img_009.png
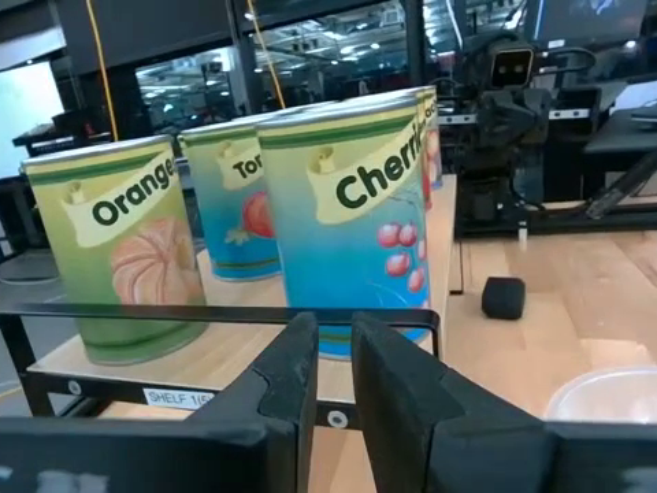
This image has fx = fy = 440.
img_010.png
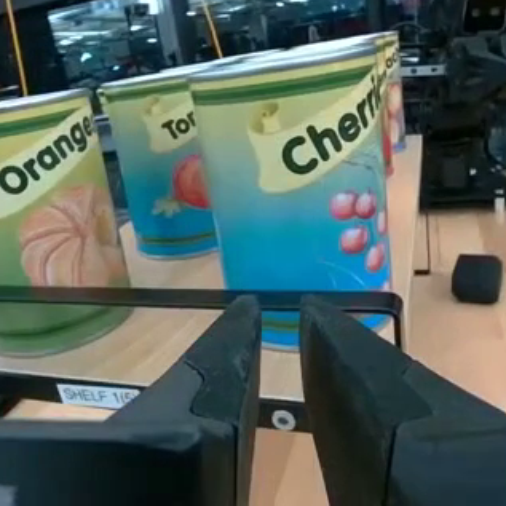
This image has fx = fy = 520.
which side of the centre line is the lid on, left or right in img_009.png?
Left.

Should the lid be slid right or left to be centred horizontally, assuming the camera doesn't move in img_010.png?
Right.

